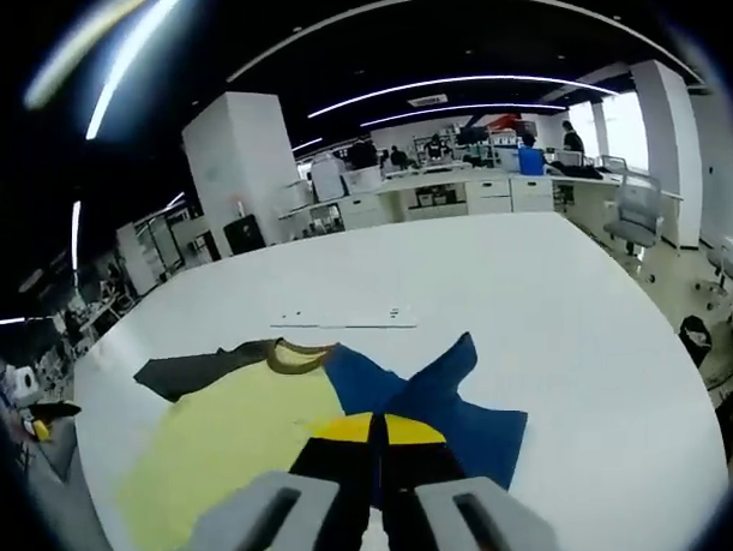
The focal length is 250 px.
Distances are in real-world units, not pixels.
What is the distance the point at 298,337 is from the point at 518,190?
2.097 m

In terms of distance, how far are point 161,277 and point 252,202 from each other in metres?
4.438

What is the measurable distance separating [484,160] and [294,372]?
5706 millimetres

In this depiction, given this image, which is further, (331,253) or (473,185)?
(473,185)

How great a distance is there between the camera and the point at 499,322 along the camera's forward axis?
316mm

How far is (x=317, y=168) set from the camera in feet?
7.433

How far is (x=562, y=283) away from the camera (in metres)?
0.347

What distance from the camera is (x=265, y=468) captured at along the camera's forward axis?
0.189 metres

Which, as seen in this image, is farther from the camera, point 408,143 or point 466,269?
point 408,143

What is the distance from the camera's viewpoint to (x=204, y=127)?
2229mm

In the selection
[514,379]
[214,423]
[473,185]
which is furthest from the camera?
[473,185]

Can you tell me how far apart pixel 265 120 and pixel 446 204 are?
134.97 inches

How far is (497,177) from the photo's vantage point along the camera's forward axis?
1.857m

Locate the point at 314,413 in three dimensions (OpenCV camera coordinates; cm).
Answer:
(-6.0, 15.5, 25.2)

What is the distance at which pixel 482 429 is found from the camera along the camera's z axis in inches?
6.75

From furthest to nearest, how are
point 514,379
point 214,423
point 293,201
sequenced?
point 293,201 > point 214,423 > point 514,379

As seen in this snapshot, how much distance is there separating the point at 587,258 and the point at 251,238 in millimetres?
2756

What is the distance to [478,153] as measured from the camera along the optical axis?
15.247ft

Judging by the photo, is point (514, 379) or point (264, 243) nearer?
point (514, 379)

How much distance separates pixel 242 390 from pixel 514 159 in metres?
2.701

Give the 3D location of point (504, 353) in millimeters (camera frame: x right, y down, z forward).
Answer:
(168, 92, 264)

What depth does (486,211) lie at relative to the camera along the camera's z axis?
1932 millimetres

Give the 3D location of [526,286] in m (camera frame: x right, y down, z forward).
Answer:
(0.274, 0.014, 0.373)
